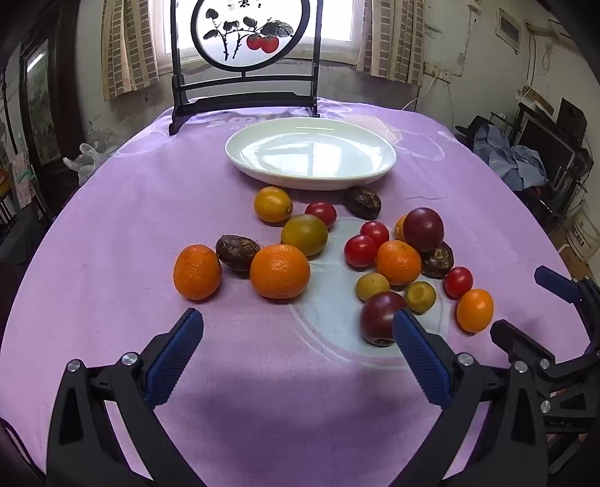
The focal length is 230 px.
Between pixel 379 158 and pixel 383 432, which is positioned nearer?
pixel 383 432

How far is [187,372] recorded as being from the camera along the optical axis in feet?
0.44

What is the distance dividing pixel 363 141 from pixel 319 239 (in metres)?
0.27

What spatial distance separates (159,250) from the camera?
0.682 feet

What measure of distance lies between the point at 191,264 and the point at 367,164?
286 millimetres

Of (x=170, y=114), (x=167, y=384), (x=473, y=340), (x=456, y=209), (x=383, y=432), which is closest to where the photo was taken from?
(x=167, y=384)

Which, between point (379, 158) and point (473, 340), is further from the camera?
point (379, 158)

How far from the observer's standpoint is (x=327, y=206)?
0.23m

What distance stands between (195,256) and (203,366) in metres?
0.08

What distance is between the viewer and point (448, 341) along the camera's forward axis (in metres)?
0.15

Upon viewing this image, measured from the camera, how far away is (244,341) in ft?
0.51

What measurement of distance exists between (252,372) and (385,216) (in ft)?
0.72

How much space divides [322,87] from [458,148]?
80.8 cm

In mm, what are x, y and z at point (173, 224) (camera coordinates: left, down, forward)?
(139, -26, 234)

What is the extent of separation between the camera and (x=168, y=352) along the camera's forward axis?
73 millimetres

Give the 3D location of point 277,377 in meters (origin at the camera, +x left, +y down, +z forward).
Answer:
(0.013, 0.090, 0.139)

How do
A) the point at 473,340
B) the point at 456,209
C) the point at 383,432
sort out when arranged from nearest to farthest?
the point at 383,432 < the point at 473,340 < the point at 456,209

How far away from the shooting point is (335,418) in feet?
0.39

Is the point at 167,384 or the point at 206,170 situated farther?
the point at 206,170

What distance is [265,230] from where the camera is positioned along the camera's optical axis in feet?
0.77

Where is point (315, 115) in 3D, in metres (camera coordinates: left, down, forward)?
(-0.043, -0.298, 0.462)

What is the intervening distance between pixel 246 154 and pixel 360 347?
1.008ft

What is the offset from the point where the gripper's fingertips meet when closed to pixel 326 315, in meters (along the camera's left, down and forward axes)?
(-0.023, 0.019, 0.043)

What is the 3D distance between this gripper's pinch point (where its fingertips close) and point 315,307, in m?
0.05

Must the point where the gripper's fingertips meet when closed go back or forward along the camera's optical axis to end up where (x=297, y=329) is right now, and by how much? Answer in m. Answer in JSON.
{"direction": "forward", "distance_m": 0.035}

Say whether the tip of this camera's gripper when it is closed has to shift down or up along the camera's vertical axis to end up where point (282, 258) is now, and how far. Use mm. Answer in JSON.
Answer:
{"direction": "up", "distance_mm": 27}

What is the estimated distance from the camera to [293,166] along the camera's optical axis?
0.31m
